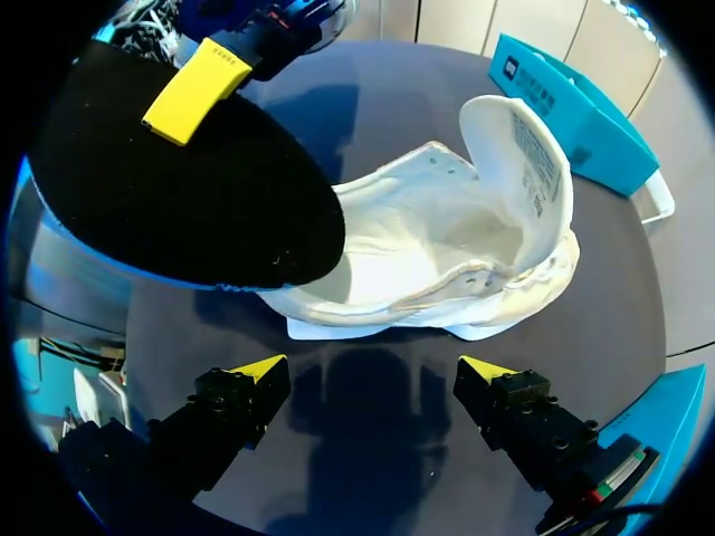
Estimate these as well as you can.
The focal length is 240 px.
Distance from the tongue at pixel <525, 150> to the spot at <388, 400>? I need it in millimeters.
Approx. 194 millimeters.

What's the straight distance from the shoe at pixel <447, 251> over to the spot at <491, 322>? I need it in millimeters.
Approx. 63 millimeters.

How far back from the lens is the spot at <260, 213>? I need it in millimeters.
Approx. 71 millimeters.

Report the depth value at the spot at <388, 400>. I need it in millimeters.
Approx. 176 millimeters.

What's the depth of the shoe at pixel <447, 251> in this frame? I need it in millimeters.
Approx. 175 millimeters.

